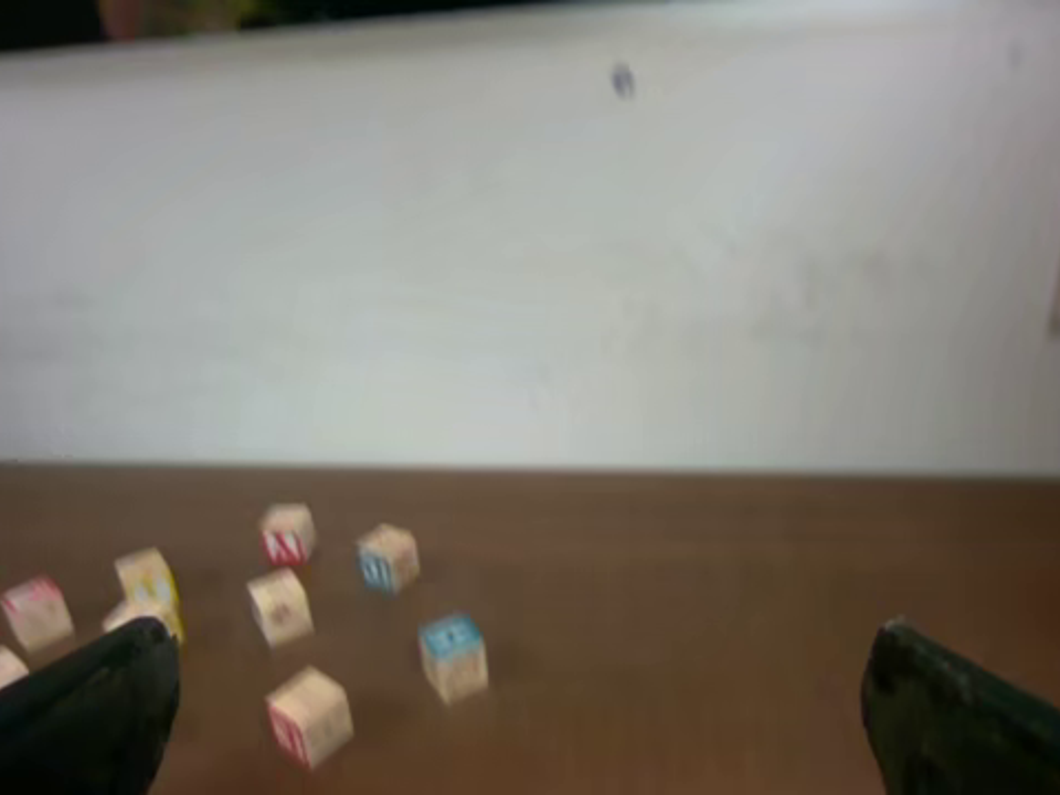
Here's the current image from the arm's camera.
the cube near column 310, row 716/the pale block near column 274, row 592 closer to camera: The cube.
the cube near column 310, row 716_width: 4.2 centimetres.
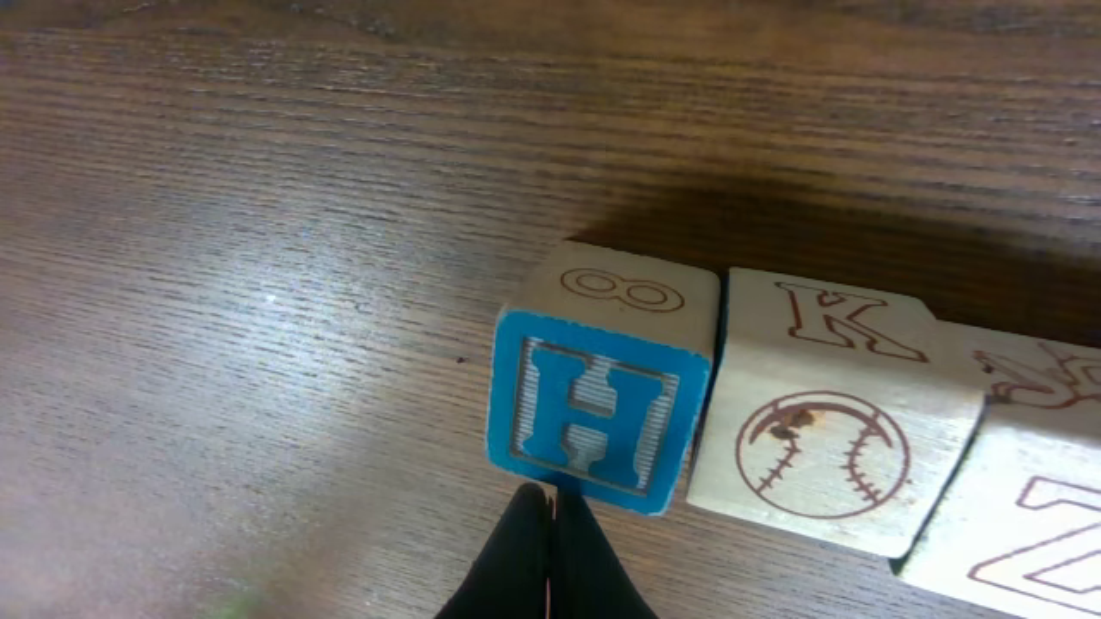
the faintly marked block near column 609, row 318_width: 3.0 centimetres.
